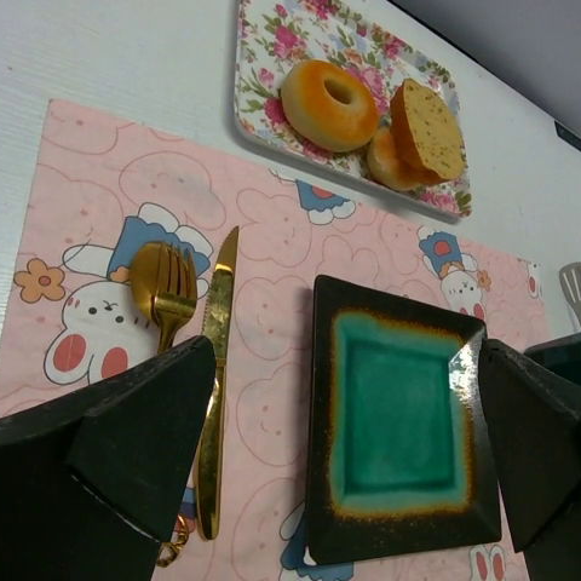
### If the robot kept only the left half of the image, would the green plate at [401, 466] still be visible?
no

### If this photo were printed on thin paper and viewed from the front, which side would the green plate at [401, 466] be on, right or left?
right

